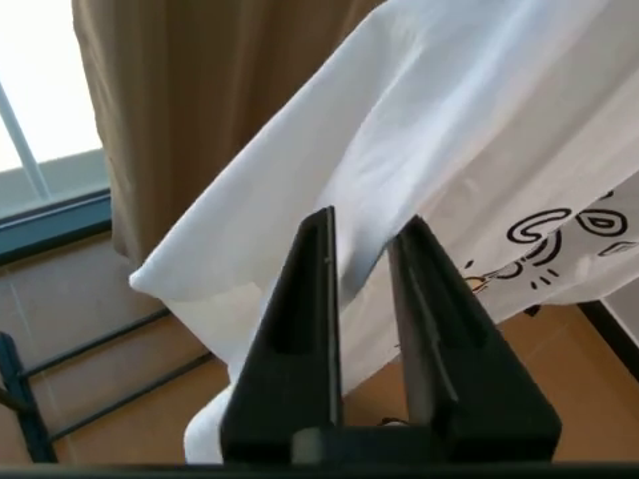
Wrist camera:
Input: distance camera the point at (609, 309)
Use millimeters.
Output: approx. 1579 millimeters
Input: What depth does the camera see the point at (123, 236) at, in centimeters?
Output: approx. 106.9 centimeters
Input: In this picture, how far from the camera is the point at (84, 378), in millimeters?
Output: approx. 1075 millimeters
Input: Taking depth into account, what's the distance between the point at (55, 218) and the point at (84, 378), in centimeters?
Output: approx. 45.0 centimeters
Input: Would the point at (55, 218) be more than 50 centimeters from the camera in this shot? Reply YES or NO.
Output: YES
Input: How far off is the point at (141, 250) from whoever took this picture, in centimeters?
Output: approx. 105.4 centimeters
